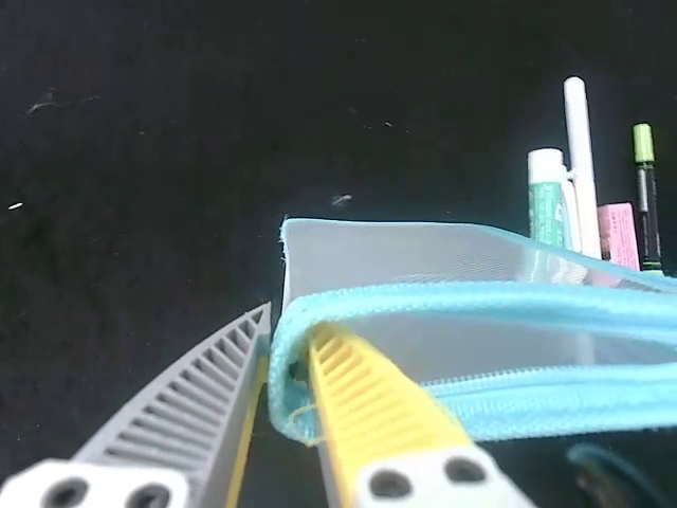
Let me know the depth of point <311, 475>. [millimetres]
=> 272 mm
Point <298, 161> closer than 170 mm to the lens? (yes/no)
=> no
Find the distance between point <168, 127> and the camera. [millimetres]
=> 287 mm
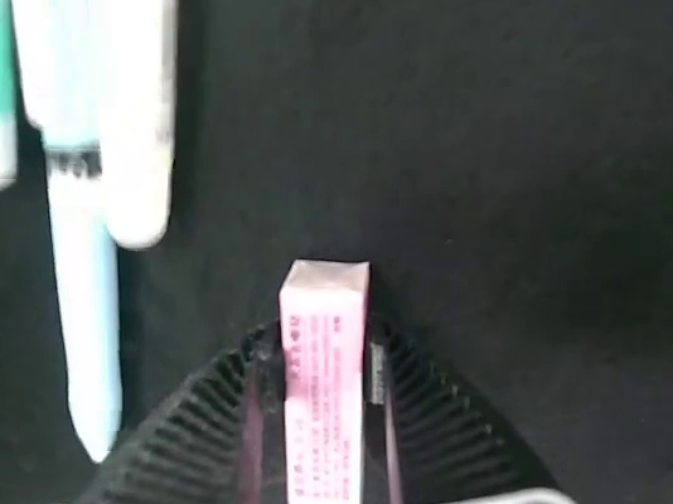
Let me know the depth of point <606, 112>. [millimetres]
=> 108 mm
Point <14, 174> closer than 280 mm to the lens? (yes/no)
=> yes
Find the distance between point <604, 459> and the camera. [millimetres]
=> 143 mm
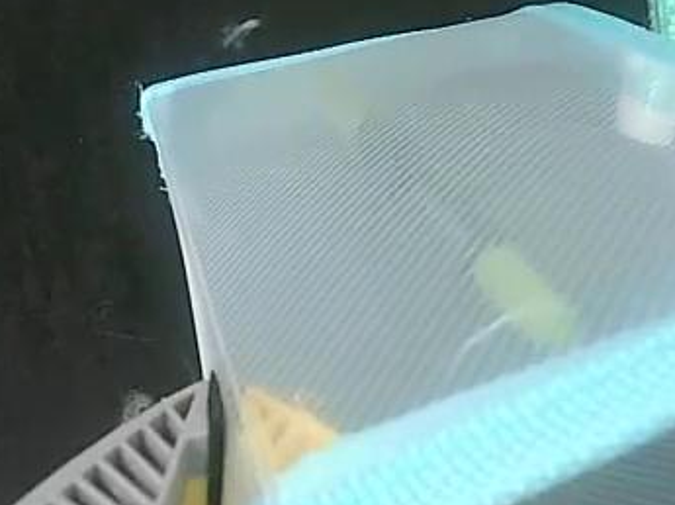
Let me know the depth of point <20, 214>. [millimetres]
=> 271 mm
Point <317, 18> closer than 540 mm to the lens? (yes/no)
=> yes
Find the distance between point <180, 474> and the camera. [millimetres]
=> 116 mm
